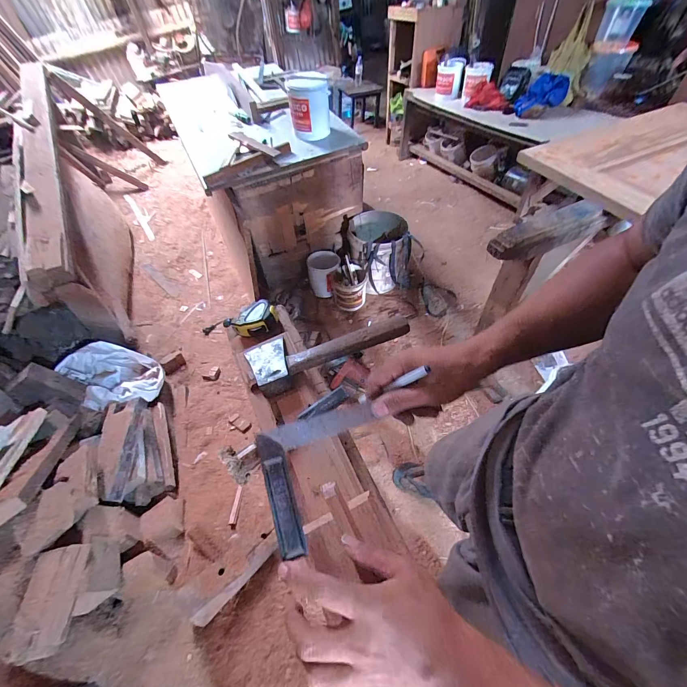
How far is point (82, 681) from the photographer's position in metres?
0.690

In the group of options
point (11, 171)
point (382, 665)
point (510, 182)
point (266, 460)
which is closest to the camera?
point (382, 665)

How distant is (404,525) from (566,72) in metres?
2.131

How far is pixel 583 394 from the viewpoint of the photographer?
270 mm

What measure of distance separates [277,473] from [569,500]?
0.261 meters

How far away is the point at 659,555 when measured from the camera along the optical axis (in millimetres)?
181

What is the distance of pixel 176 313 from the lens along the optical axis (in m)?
1.773

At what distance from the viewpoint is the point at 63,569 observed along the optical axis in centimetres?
69.1

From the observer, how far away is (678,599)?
16.5 cm

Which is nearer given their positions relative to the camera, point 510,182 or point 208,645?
point 208,645

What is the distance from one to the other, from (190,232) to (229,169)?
39.99 inches

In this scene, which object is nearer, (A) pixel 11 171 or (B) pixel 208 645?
(B) pixel 208 645

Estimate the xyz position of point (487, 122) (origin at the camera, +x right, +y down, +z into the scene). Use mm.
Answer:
(828, -1268, 1846)

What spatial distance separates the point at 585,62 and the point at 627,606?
2182mm

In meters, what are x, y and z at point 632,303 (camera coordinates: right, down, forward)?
(0.199, -0.028, 0.221)

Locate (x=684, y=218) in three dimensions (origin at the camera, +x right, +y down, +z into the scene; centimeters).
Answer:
(22.1, -8.1, 20.9)

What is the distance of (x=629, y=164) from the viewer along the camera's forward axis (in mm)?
934

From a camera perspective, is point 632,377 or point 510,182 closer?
point 632,377

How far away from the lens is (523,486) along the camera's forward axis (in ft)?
0.926

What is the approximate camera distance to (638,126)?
102.0 centimetres

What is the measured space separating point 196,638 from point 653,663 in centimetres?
95.6

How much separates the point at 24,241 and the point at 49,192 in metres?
0.303

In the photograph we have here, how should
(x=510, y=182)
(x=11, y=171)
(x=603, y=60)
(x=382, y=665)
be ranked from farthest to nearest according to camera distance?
(x=510, y=182) → (x=603, y=60) → (x=11, y=171) → (x=382, y=665)
